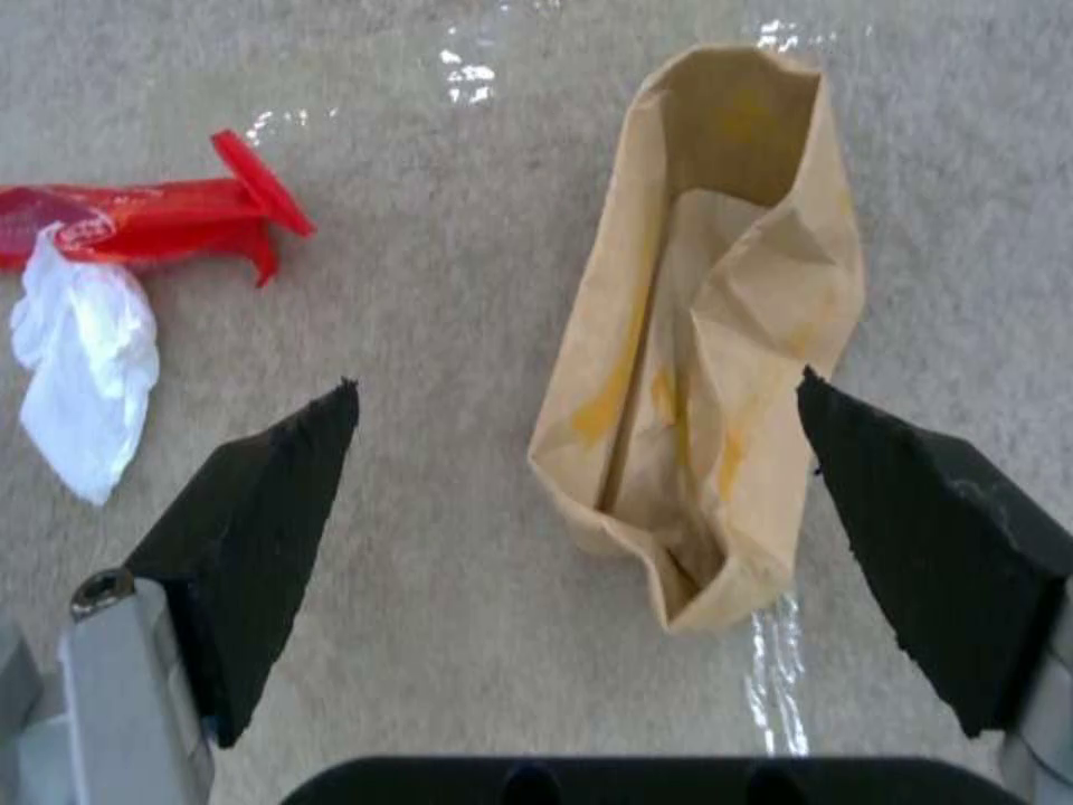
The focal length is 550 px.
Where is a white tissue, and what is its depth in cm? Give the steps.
Position in the image: (84, 325)
Endpoints: (12, 345), (151, 387)
Size in pixels = √((151 - 12)² + (387 - 345)²) = 145 px
Real size ≈ 8.3 cm
Depth = focal length · real size / size in pixels = 550 · 8.3 / 145 = 31.5 cm
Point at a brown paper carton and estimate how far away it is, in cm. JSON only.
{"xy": [724, 277], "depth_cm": 23.1}
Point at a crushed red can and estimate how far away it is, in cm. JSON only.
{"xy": [140, 227], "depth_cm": 27.4}
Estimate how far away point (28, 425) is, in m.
0.286
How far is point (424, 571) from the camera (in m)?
0.267
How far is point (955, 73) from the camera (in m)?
0.259
